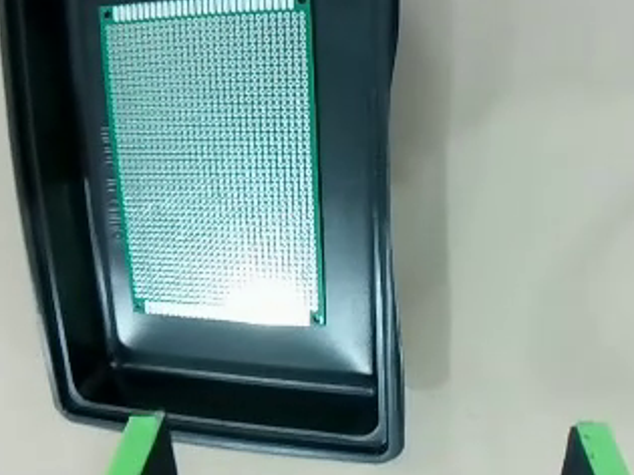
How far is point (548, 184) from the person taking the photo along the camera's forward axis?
8.92 inches

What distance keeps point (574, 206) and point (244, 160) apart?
114 mm

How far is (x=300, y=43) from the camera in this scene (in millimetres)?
232

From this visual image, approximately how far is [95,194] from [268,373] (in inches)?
3.81

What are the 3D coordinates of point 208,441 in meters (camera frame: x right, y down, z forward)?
(-0.041, 0.075, 0.258)

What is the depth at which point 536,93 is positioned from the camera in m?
0.218

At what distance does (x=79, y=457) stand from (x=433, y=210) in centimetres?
21.0

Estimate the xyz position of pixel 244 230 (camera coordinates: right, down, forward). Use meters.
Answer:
(-0.026, -0.003, 0.260)

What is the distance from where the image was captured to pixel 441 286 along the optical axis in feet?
0.813

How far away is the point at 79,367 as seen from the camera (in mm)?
274

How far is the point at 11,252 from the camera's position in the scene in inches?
11.67

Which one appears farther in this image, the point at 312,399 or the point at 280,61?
the point at 312,399

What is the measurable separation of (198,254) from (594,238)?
0.143m

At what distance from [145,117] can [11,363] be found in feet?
0.477

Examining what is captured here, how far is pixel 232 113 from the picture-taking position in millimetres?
247

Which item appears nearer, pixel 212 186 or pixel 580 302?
pixel 580 302

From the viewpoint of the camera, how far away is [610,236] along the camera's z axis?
226 mm

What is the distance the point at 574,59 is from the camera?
0.211m

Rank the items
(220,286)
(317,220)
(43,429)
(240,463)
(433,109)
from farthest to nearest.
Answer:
(43,429)
(240,463)
(220,286)
(317,220)
(433,109)

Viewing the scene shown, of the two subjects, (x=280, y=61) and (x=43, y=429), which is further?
(x=43, y=429)

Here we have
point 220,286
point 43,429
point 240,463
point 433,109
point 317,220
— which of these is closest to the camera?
point 433,109

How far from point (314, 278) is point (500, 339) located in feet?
0.228

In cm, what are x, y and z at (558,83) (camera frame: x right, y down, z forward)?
(7.6, -4.9, 21.5)
